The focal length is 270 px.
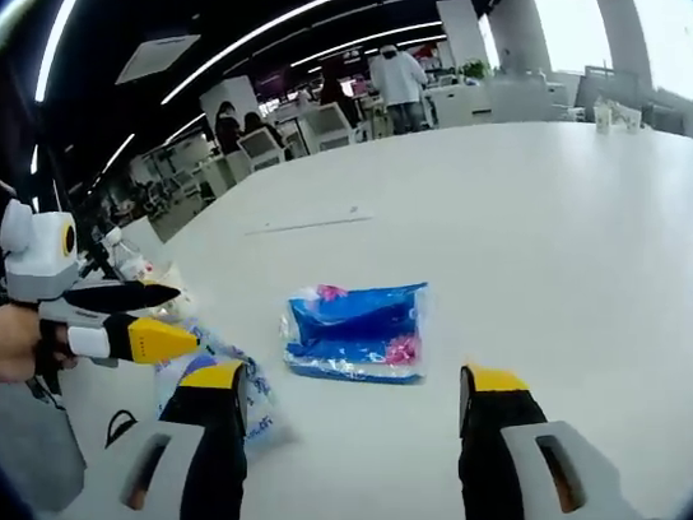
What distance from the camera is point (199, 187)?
442.0cm

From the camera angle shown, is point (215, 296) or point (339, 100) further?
point (339, 100)

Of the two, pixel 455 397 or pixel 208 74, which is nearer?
pixel 455 397

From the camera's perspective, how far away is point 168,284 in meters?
0.339

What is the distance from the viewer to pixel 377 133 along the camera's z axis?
2996 mm

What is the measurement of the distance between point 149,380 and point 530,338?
1.489 ft

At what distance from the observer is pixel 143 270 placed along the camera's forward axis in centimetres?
36.4

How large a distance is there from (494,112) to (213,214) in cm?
172.8

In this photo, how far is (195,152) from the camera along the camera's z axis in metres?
4.729

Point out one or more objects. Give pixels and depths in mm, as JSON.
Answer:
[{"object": "tissue pack", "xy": [358, 329], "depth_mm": 243}, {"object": "wipes pack", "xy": [265, 419], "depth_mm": 190}]

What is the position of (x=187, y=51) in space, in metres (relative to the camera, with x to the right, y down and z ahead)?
(-2.577, -3.292, 2.736)

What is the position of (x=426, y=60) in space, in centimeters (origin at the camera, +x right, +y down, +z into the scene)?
(158.1, -396.5, 409.5)

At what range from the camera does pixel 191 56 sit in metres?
3.000

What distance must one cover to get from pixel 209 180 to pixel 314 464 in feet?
16.158

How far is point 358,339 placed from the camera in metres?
0.242

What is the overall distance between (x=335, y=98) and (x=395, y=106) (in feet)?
2.047

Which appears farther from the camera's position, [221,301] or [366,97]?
[366,97]

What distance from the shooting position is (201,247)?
1.973ft
